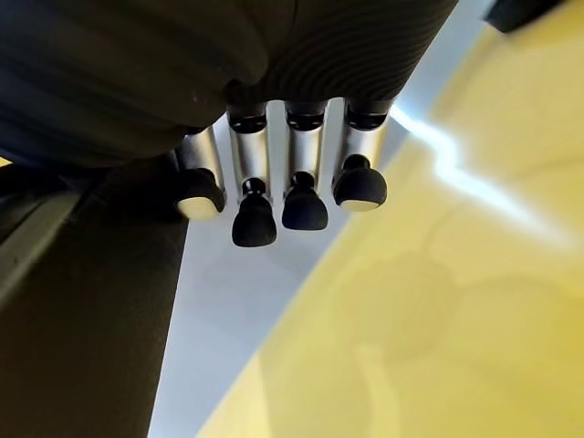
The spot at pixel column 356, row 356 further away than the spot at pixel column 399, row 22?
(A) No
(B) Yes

(B)

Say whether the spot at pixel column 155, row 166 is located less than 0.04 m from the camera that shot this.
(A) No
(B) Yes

(A)

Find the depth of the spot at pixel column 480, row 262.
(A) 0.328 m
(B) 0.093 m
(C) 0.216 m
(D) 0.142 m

(D)

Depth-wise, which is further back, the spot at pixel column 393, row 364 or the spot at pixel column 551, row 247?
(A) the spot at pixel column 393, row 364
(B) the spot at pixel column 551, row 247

(A)

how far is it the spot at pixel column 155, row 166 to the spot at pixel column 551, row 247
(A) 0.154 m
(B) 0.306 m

(A)

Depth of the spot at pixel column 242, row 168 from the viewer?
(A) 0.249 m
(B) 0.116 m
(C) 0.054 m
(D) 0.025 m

(B)

